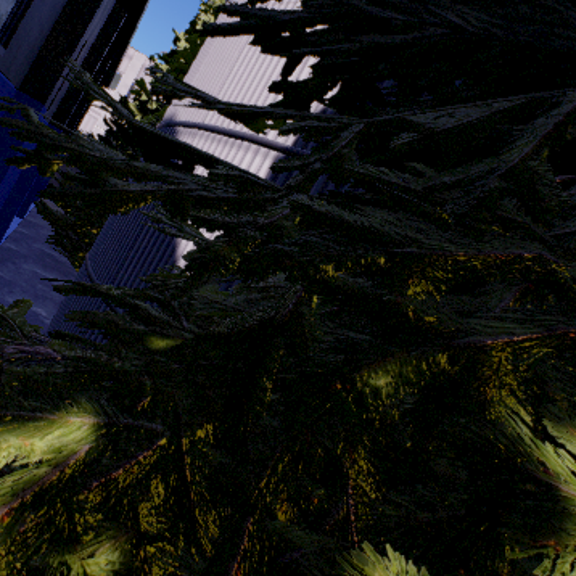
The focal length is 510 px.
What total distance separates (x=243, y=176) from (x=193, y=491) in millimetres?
1393

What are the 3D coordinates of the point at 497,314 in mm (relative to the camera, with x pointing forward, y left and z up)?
(1826, -703, -79)

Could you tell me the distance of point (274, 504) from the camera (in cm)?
206

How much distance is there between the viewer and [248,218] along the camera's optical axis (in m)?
2.19

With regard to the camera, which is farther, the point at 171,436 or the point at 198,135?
the point at 198,135

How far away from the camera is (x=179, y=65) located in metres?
21.3

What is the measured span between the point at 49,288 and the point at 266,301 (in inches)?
645

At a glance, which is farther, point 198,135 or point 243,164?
point 198,135

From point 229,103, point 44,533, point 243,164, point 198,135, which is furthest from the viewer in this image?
point 198,135

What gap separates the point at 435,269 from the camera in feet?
6.48

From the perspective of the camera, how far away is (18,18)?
617 centimetres

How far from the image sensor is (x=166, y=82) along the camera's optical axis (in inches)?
161

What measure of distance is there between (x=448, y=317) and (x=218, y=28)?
205cm

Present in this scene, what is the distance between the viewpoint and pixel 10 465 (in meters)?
3.26

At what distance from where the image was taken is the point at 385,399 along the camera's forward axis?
1387 mm

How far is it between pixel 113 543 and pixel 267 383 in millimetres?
820

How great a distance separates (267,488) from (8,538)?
0.93 m

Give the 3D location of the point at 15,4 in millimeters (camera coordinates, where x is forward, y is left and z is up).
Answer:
(5958, 3477, 3619)

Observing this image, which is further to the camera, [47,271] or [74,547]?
[47,271]

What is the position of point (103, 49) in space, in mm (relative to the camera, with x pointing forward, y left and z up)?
(17435, 6710, 8706)

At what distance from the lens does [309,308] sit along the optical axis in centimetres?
245

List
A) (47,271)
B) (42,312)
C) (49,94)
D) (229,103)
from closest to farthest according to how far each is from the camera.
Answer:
(229,103)
(49,94)
(42,312)
(47,271)

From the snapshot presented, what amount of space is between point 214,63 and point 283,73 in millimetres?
5174
